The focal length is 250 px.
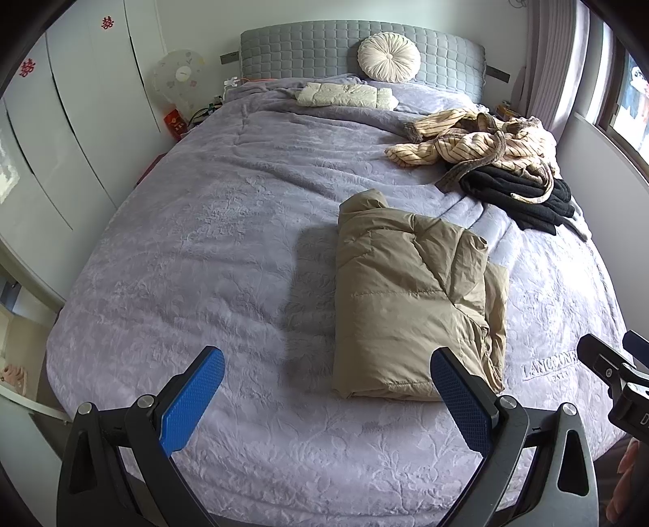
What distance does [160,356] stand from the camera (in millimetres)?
388

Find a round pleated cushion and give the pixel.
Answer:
(388,58)

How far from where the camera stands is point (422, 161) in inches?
26.60

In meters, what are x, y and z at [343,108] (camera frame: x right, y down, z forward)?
(0.074, -0.719, 0.913)

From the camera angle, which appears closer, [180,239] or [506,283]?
[506,283]

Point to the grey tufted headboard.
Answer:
[308,49]

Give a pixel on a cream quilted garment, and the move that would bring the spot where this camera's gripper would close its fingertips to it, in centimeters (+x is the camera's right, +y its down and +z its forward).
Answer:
(345,95), offset (8.6, -83.3, 78.4)

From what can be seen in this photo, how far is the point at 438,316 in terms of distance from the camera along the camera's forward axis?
31.6 cm

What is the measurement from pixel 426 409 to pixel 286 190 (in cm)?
60.4

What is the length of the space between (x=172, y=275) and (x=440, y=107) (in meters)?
1.422

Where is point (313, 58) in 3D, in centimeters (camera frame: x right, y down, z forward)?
(-7.7, -134.1, 113.0)

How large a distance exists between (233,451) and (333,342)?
248mm

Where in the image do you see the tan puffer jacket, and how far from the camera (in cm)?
(410, 300), 33.4 cm

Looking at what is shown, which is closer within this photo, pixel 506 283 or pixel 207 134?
pixel 506 283

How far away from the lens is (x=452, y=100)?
3.524 ft

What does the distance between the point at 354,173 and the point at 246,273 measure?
41.8cm

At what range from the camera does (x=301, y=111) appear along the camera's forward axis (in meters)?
0.990

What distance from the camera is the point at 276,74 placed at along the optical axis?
1218 millimetres

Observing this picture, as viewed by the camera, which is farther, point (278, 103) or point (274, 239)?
point (278, 103)

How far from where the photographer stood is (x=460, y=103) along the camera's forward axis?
106.8 centimetres

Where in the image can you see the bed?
(203,251)

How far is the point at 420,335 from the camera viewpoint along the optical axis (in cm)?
30.5
